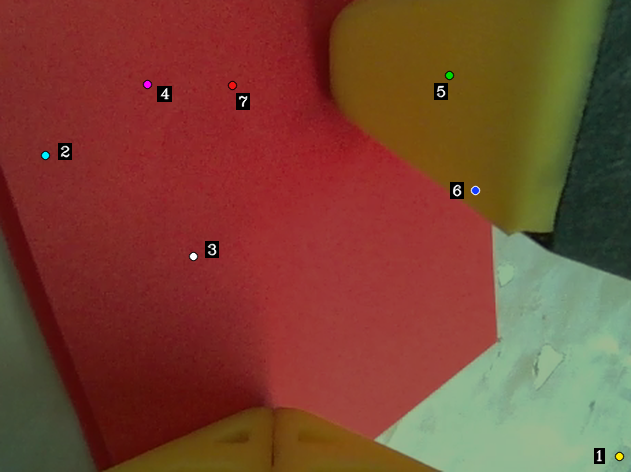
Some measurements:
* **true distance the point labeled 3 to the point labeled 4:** 2.5 centimeters
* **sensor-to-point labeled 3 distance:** 7.7 centimeters
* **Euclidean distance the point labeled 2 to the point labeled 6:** 5.4 centimeters
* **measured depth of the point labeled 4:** 6.8 centimeters
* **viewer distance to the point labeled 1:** 22.1 centimeters
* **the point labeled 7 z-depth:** 7.6 centimeters
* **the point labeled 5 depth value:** 6.8 centimeters
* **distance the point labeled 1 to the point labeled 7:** 22.4 centimeters
